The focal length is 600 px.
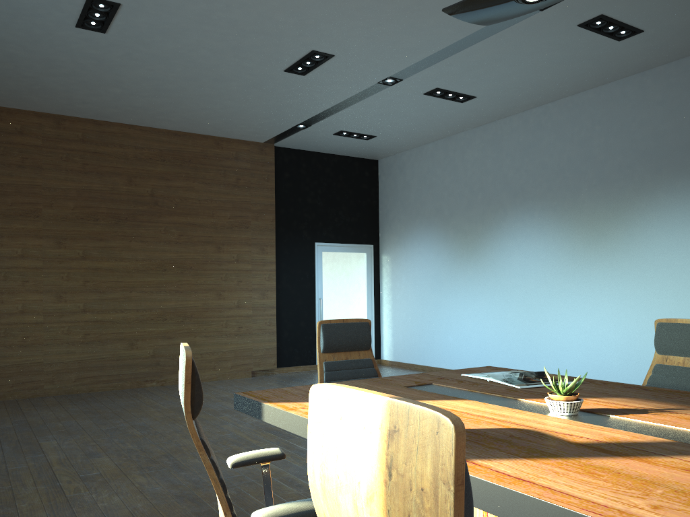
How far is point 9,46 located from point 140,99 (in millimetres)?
1737

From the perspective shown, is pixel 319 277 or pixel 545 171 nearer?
pixel 545 171

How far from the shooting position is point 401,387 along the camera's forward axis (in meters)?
3.08

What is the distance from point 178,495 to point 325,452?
3.14 m

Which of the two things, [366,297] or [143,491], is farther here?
[366,297]

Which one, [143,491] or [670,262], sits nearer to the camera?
[143,491]

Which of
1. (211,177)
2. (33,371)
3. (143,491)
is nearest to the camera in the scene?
(143,491)

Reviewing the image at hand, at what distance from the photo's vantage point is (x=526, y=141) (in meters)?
7.99

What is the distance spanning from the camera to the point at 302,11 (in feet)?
16.8

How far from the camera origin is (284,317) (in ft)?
32.0

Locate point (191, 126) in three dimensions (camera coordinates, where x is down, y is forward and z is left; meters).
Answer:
(-2.29, 8.57, 2.21)

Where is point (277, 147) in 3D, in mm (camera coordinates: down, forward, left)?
(-2272, 9748, 1106)

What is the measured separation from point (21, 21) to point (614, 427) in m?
5.68

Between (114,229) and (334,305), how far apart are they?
150 inches

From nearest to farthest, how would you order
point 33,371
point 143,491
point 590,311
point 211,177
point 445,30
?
1. point 143,491
2. point 445,30
3. point 590,311
4. point 33,371
5. point 211,177

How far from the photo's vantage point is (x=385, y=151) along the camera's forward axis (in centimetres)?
1017

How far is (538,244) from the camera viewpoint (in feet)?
25.7

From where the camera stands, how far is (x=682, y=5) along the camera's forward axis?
5.10m

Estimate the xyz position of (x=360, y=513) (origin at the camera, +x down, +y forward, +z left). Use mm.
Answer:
(372, 972, -25)

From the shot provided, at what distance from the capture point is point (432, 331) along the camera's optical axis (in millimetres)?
9596

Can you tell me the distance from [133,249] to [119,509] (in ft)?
17.7

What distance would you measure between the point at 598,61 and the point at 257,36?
3576 millimetres

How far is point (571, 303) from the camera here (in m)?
7.41
